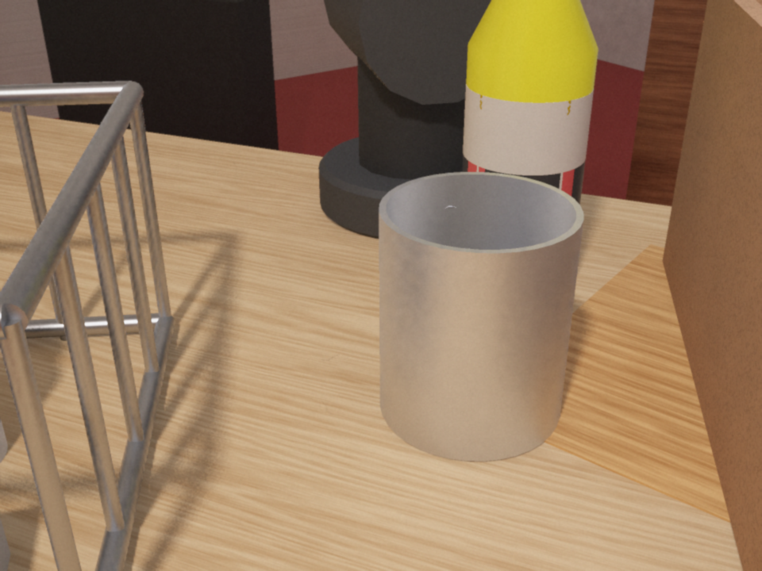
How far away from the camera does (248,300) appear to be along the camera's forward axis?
0.497 m

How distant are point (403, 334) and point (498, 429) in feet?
0.190

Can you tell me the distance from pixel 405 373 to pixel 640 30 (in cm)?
412.5

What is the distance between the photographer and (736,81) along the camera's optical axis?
1.260 ft

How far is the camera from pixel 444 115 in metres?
0.553

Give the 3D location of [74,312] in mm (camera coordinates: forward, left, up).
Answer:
(274, 99, -9)

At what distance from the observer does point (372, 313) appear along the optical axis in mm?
483

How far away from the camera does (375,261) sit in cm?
54.1

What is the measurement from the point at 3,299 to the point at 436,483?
20.2cm

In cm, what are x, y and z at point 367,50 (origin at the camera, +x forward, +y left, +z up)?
(50.3, 0.8, 13.9)

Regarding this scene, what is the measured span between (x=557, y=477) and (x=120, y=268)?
0.309m

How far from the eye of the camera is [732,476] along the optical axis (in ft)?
1.112

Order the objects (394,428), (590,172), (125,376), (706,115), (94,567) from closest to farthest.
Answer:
1. (94,567)
2. (125,376)
3. (394,428)
4. (706,115)
5. (590,172)

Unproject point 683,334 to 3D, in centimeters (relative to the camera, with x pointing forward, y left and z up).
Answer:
(45.6, -16.2, -2.6)

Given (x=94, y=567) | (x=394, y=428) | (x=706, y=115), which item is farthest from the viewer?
(x=706, y=115)

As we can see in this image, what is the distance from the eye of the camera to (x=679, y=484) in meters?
0.356

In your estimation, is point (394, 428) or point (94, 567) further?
point (394, 428)

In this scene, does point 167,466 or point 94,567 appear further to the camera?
point 167,466

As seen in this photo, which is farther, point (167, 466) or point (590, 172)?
point (590, 172)

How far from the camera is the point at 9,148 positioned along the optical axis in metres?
0.733

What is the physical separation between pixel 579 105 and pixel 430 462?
196mm

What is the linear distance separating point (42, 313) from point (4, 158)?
11.25 inches

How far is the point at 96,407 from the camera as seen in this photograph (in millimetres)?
293
